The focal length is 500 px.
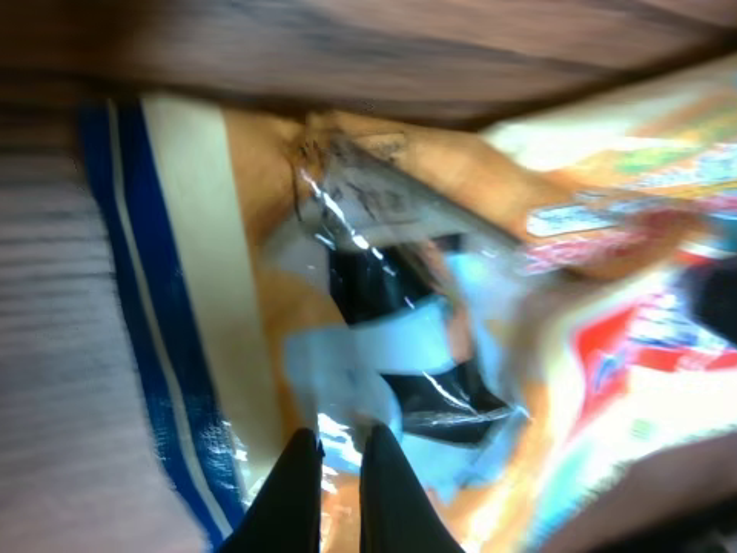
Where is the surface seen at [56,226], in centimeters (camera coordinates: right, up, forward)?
(-5.3, 0.8, 8.0)

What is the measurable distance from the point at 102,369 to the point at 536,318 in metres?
0.103

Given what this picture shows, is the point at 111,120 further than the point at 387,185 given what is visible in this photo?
No

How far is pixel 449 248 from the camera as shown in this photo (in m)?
0.108

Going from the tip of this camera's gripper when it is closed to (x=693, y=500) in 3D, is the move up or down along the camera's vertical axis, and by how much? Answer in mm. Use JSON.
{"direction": "down", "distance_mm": 146}

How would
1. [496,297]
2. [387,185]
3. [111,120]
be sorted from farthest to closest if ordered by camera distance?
[496,297] → [387,185] → [111,120]

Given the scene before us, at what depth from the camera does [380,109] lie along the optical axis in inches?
3.59

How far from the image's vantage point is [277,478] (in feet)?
0.241

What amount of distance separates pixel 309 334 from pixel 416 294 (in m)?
0.024

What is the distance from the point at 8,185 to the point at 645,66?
12.5 centimetres

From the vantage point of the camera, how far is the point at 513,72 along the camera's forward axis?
98 mm

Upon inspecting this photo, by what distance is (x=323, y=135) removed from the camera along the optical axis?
0.089 meters

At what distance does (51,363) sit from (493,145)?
3.98 inches

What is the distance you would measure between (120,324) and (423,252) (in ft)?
0.208

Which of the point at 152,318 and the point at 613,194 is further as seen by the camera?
the point at 613,194

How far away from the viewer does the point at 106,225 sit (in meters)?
0.083

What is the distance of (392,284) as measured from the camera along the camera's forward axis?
0.104 m

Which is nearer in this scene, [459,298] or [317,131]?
[317,131]

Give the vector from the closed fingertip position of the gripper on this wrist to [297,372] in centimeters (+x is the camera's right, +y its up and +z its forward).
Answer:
(-0.7, 1.4, 0.8)

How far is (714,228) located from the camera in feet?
0.467

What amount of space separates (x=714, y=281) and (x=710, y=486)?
380 mm

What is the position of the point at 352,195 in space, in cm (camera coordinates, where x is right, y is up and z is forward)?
(-0.3, 1.5, 9.5)

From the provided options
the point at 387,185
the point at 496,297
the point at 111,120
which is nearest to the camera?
the point at 111,120

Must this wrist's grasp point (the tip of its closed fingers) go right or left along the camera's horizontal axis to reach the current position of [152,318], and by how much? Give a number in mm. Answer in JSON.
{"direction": "left", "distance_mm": 33}

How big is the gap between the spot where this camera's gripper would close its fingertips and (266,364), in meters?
0.022

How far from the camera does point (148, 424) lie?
11.1 cm

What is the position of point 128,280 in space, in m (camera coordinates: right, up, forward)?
(-0.044, -0.001, 0.089)
